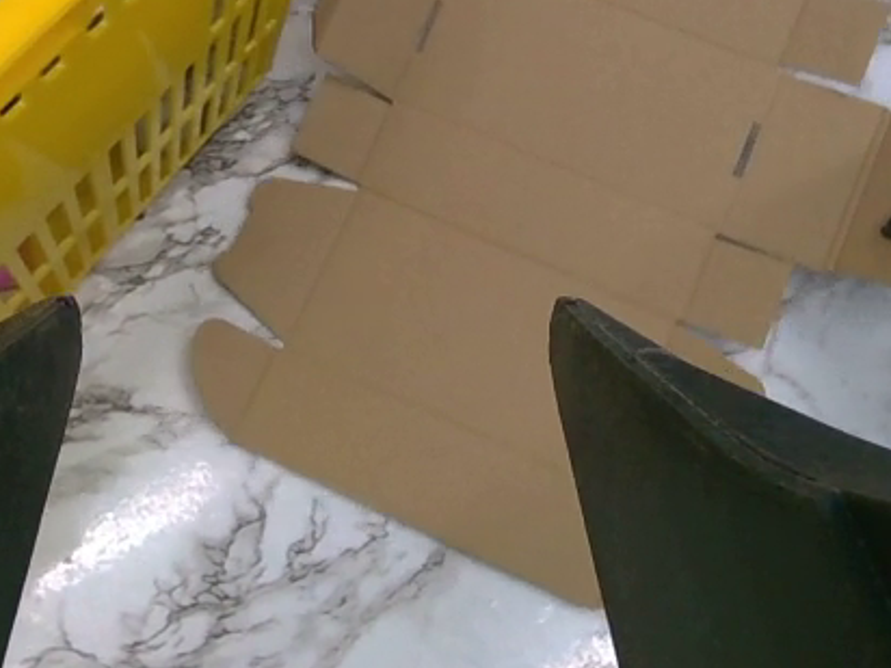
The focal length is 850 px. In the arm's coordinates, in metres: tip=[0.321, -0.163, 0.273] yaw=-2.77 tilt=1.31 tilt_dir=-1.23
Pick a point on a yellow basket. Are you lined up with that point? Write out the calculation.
Yellow basket: at (27, 145)
Going straight down, the gripper lands at: (273, 491)
Offset right in the image ≈ -0.079 m
Offset up in the image ≈ 0.077 m
Image right, in the arm's axes = (cos(yaw), sin(yaw)) = (cos(-2.77), sin(-2.77)) = (-0.932, -0.363)
Image up, in the arm's axes = (-sin(yaw), cos(yaw)) = (0.363, -0.932)
Move = offset right × image right + offset up × image up = -0.079 × (-0.932, -0.363) + 0.077 × (0.363, -0.932) = (0.102, -0.043) m
Goal = tip + move = (0.321, -0.163) + (0.102, -0.043) = (0.423, -0.206) m
Distance to move = √(0.102² + (-0.043)²) = 0.111 m
Lined up (within 0.02 m)? 0.111 ≥ 0.02, so no
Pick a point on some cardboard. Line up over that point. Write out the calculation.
Cardboard: at (569, 113)
Going straight down, the gripper lands at: (273, 491)
Offset right in the image ≈ 0.152 m
Offset up in the image ≈ 0.193 m
Image right, in the arm's axes = (cos(yaw), sin(yaw)) = (cos(-2.77), sin(-2.77)) = (-0.932, -0.363)
Image up, in the arm's axes = (-sin(yaw), cos(yaw)) = (0.363, -0.932)
Move = offset right × image right + offset up × image up = 0.152 × (-0.932, -0.363) + 0.193 × (0.363, -0.932) = (-0.072, -0.235) m
Goal = tip + move = (0.321, -0.163) + (-0.072, -0.235) = (0.249, -0.398) m
Distance to move = √((-0.072)² + (-0.235)²) = 0.246 m
Lined up before the move (within 0.02 m)? 0.246 ≥ 0.02, so no
